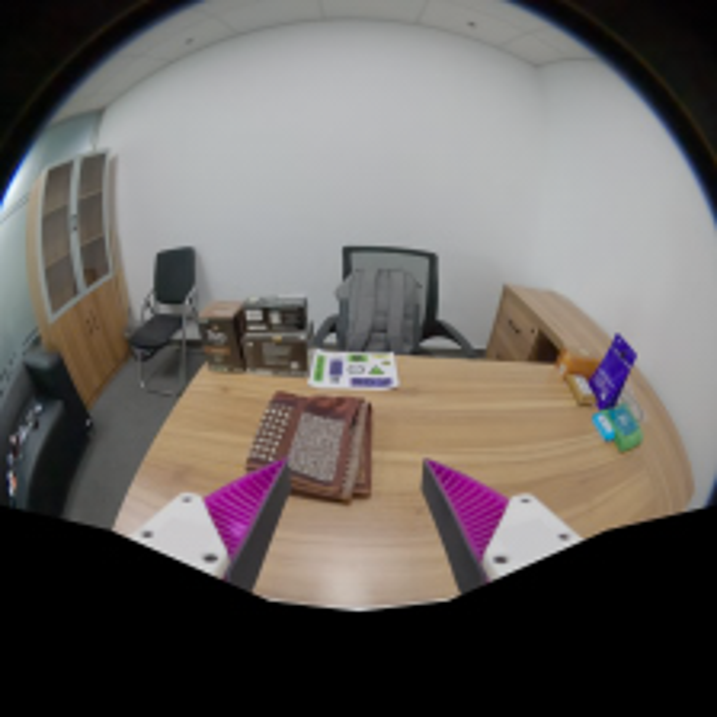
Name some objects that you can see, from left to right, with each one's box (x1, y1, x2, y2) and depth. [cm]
- black office chair: [128, 246, 198, 397], 158.1 cm
- brown cardboard box: [198, 301, 246, 371], 53.2 cm
- brown cardboard box: [243, 323, 314, 378], 57.3 cm
- brown folded cloth: [246, 391, 371, 503], 42.1 cm
- white sticker sheet: [307, 349, 400, 391], 63.5 cm
- black office chair: [314, 246, 477, 358], 115.1 cm
- gray backpack: [336, 269, 423, 355], 104.0 cm
- wooden cabinet: [487, 285, 560, 362], 119.6 cm
- orange box: [557, 346, 602, 378], 61.6 cm

